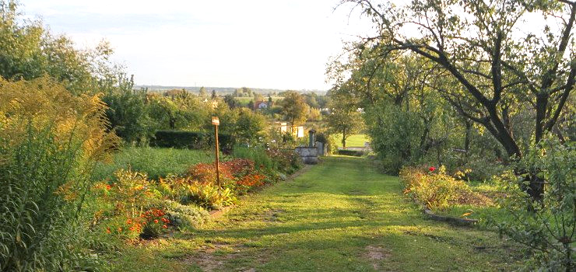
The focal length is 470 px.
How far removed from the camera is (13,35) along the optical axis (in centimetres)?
2402

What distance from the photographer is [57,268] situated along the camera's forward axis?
435 cm

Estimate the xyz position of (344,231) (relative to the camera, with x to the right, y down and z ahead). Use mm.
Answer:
(1053, 1780, 8766)

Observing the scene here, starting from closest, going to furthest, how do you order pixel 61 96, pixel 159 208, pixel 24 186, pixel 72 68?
pixel 24 186 → pixel 61 96 → pixel 159 208 → pixel 72 68

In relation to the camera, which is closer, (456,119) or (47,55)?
(456,119)

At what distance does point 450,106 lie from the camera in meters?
9.89

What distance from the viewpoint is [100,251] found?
5.26 meters

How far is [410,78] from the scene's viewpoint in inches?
568

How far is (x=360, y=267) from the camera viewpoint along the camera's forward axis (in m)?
6.27

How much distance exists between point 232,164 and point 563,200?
10.8 metres

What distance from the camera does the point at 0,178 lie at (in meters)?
4.06

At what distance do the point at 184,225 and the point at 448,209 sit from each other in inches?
243

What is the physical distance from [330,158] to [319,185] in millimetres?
18416

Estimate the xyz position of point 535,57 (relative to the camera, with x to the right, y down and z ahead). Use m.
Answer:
(4.38, -1.40, 8.30)

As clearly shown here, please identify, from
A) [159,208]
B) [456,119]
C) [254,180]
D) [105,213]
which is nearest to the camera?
[105,213]

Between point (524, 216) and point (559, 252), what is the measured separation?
2.06 ft

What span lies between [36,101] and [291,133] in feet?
90.2

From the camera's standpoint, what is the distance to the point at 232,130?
98.1ft

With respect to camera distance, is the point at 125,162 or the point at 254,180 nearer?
the point at 125,162

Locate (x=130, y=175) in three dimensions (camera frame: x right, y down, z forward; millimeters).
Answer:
(-2562, 639, 7633)

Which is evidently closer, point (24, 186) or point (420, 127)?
point (24, 186)

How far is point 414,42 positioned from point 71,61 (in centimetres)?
2389

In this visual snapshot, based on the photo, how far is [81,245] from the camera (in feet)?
15.2
